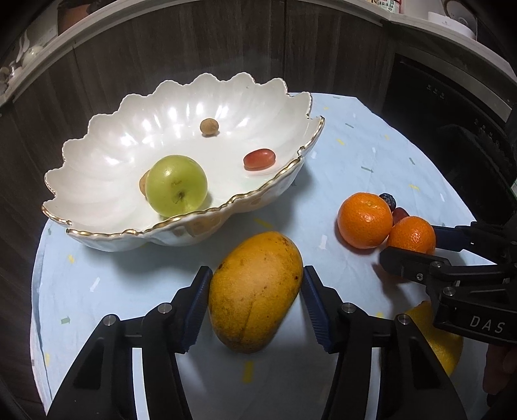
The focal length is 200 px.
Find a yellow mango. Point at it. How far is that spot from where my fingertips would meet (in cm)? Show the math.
Where the fingertips would meet: at (256, 271), depth ≈ 13.1 cm
Yellow mango: at (255, 291), depth ≈ 9.7 cm
Forward = object depth - fingertip depth = 9.7 - 13.1 = -3.4 cm
Right of the fingertips ≈ 0.0 cm
Down from the fingertips ≈ 0.1 cm
Total distance = sqrt(forward^2 + right^2 + down^2) = sqrt((-3.4)^2 + 0.0^2 + 0.1^2) = 3.4 cm
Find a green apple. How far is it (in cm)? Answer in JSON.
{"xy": [176, 185], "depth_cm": 12.5}
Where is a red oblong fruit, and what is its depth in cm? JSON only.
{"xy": [259, 158], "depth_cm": 17.7}
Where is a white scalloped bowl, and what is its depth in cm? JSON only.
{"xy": [107, 181], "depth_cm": 17.9}
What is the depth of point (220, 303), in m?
0.10
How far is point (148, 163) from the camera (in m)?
0.20
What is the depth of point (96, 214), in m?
0.14
